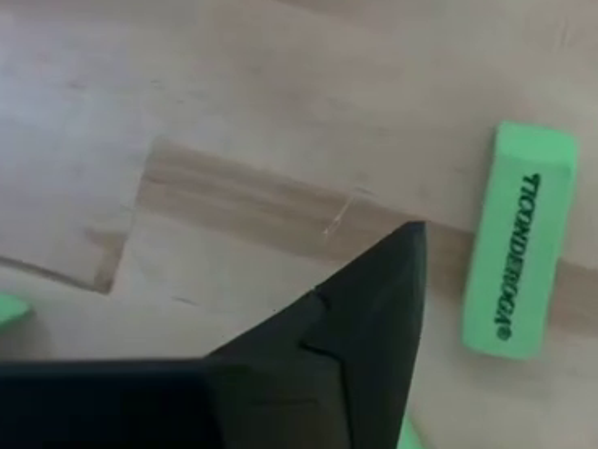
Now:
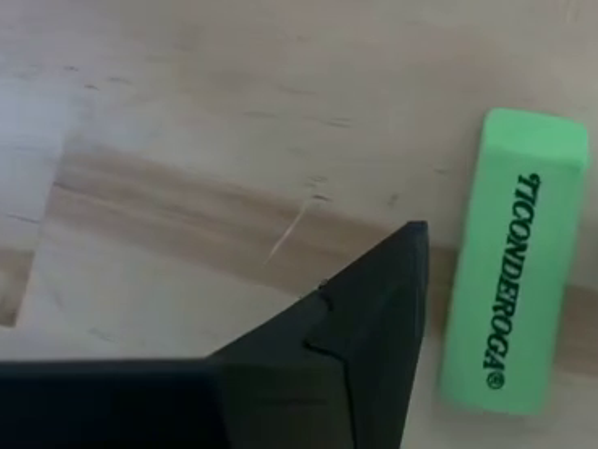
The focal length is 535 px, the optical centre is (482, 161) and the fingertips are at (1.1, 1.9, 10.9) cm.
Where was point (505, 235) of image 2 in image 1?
[512, 221]
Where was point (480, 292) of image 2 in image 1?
[492, 265]
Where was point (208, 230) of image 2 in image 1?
[272, 217]
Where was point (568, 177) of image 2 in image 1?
[562, 177]
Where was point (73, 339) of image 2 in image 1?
[159, 305]
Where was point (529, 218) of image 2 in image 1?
[531, 208]
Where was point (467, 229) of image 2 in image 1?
[483, 216]
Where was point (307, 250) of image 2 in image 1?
[354, 232]
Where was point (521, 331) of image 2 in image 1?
[524, 295]
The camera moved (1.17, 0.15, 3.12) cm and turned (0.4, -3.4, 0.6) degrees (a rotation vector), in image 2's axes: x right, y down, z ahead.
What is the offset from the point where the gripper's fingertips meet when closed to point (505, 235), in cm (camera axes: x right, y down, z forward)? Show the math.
Match in image 1: (512, 221)
Lens distortion: small
With the camera's turn undone = (512, 221) rotated by (-0.4, 3.4, -0.6) degrees = (545, 225)
Shift in x = 545 − 505 = 40 px
Pixels from centre = 545 − 482 = 63 px
Depth = (focal length × move right − pixels from centre × move ahead) / shift = (535 × 1.17 − 63 × 3.12) / 40 = (625.95 − 196.56) / 40 = 429.39 / 40 = 10.7 cm
Right of the camera = (x − centre x) × depth / focal length = (505 − 482) × 10.7 / 535 = 0.5 cm
Down from the camera = (y − centre y) × depth / focal length = (235 − 161) × 10.7 / 535 = 1.5 cm
From the fingertips = (right, down, depth) − fingertips = (0.5, 1.5, 10.7) − (1.1, 1.9, 10.9) = (-0.6, -0.4, -0.2) cm
Between the fingers? yes
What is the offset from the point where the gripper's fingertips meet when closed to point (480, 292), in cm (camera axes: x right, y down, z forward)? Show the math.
Match in image 1: (492, 265)
Lens distortion: small
With the camera's turn undone = (492, 265) rotated by (-0.4, 3.4, -0.6) degrees = (525, 269)
Shift in x = 525 − 480 = 45 px
Pixels from centre = 525 − 482 = 43 px
Depth = (focal length × move right − pixels from centre × move ahead) / shift = (535 × 1.17 − 43 × 3.12) / 45 = (625.95 − 134.16) / 45 = 491.79 / 45 = 10.9 cm
Right of the camera = (x − centre x) × depth / focal length = (480 − 482) × 10.9 / 535 = 0.0 cm
Down from the camera = (y − centre y) × depth / focal length = (292 − 161) × 10.9 / 535 = 2.7 cm
From the fingertips = (right, down, depth) − fingertips = (0.0, 2.7, 10.9) − (1.1, 1.9, 10.9) = (-1.1, 0.8, 0.0) cm
Between the fingers? yes
